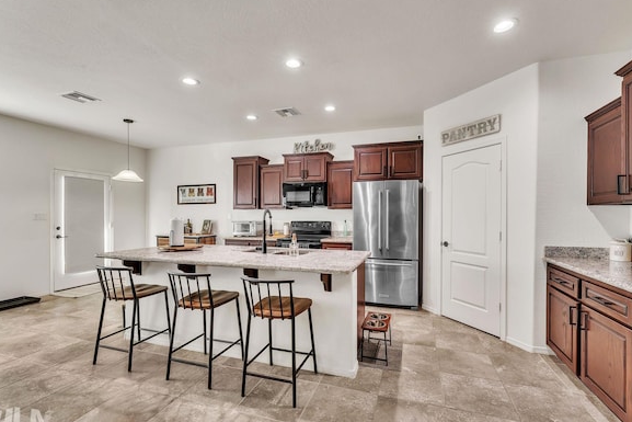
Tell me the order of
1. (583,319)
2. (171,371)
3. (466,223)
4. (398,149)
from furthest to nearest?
(398,149) → (466,223) → (171,371) → (583,319)

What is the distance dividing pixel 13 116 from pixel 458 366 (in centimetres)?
656

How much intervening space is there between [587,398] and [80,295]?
637 centimetres

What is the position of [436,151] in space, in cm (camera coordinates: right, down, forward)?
(159, -78, 397)

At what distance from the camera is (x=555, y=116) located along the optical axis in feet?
9.11

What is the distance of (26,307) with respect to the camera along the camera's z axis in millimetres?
4417

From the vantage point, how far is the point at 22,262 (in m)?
4.75

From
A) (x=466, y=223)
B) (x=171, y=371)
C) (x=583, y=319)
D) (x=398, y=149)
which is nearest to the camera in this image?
(x=583, y=319)

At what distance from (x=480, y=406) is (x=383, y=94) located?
3.21 metres

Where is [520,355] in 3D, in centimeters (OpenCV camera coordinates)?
(192, 135, 275)

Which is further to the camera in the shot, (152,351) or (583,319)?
(152,351)

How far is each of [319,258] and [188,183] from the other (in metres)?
4.74

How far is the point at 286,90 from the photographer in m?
3.60

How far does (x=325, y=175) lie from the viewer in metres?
5.12

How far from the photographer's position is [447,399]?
2142 millimetres

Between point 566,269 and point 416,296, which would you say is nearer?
point 566,269

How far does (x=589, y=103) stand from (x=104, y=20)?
407 centimetres

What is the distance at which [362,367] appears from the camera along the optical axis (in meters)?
2.59

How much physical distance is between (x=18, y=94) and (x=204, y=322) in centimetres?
360

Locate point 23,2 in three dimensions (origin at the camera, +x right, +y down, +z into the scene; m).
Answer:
(-1.94, -1.39, 2.15)

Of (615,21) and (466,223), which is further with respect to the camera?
(466,223)

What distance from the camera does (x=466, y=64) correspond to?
2.90m

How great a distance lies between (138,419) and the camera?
2006 millimetres
